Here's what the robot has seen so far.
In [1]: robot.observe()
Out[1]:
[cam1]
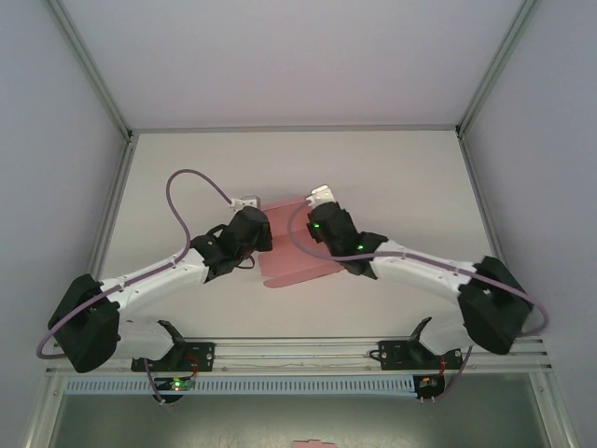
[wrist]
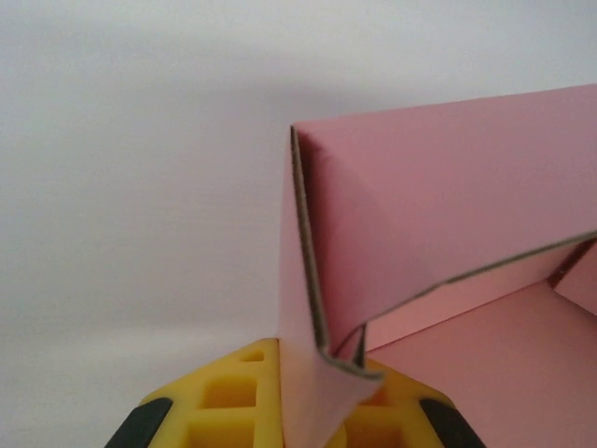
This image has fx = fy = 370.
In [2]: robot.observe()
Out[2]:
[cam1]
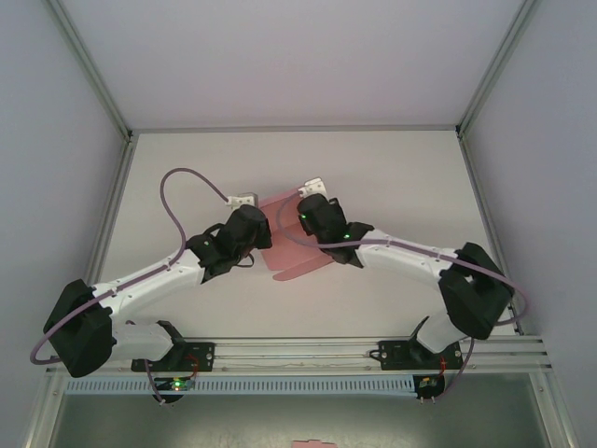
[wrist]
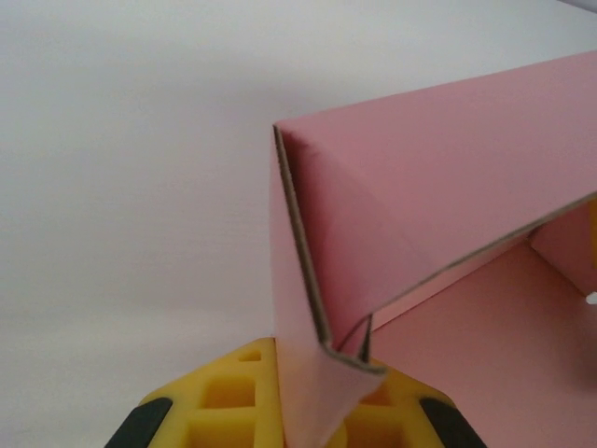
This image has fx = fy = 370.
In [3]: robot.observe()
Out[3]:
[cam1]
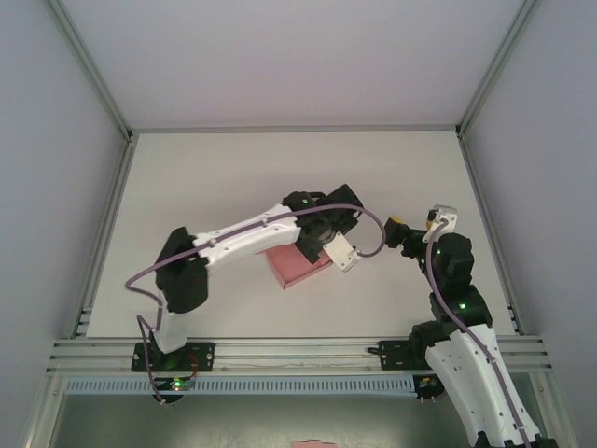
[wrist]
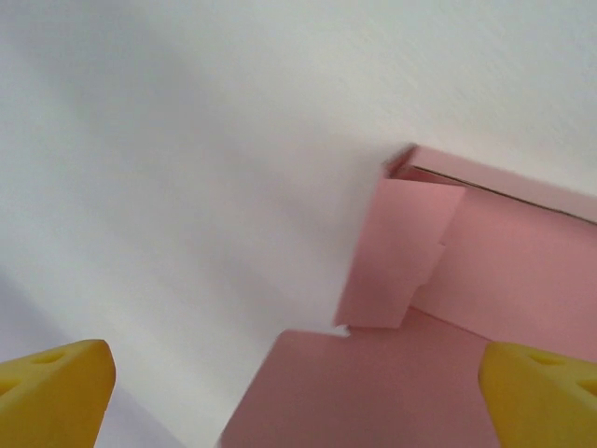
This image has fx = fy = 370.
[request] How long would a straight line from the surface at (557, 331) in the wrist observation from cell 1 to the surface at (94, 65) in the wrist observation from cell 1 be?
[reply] 284 millimetres
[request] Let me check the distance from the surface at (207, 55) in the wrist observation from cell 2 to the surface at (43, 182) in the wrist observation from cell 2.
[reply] 148 millimetres
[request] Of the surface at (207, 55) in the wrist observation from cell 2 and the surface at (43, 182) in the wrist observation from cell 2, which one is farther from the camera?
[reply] the surface at (207, 55) in the wrist observation from cell 2
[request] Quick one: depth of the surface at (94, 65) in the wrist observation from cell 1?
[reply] 225 millimetres
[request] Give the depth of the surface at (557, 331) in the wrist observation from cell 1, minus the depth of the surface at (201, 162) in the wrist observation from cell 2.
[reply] -100 millimetres
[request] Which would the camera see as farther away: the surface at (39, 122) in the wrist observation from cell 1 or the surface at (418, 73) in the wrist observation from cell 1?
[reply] the surface at (418, 73) in the wrist observation from cell 1
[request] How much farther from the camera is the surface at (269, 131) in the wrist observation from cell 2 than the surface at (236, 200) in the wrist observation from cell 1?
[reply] 48 millimetres
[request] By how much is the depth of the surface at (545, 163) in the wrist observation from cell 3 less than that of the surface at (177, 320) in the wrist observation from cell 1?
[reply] 30 millimetres
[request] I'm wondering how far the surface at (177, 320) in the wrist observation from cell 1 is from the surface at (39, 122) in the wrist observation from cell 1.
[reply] 137 millimetres
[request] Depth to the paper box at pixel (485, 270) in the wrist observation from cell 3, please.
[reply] 202 millimetres
